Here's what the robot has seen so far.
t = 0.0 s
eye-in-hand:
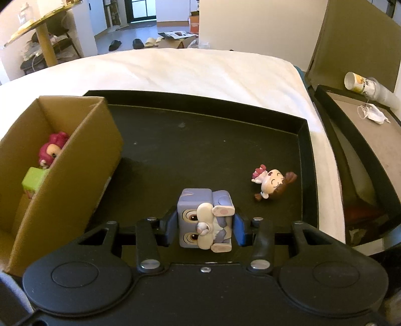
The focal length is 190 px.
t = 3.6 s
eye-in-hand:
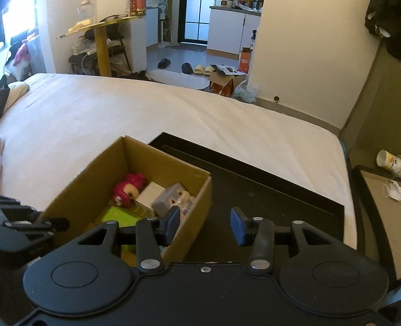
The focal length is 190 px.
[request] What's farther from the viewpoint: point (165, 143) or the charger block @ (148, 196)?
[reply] Point (165, 143).
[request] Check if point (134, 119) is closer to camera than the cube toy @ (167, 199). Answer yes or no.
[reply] No.
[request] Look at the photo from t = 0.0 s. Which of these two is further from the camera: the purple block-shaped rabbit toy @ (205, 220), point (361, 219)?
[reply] Point (361, 219).
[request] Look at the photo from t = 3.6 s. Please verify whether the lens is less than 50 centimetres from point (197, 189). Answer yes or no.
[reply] Yes.
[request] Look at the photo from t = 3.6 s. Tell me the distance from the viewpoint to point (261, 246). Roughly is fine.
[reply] 7 centimetres.
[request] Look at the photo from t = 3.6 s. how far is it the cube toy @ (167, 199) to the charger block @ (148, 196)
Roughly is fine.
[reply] 5 centimetres.
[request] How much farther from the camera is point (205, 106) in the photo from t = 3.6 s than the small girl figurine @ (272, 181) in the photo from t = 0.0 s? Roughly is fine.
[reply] 31 centimetres.
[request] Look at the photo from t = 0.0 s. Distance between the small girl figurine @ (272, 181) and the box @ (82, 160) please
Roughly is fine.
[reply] 19 centimetres.
